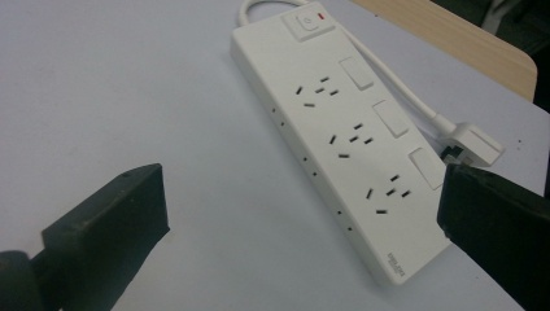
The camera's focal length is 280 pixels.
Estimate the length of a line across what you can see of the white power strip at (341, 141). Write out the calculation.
Real span ≈ 8.8 cm
Opposite edges: (303, 166), (398, 105)
Apparent span = sqrt((398 - 303)^2 + (166 - 105)^2) = 113 px
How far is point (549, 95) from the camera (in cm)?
75.5
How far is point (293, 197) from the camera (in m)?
0.20
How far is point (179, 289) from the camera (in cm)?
17.2
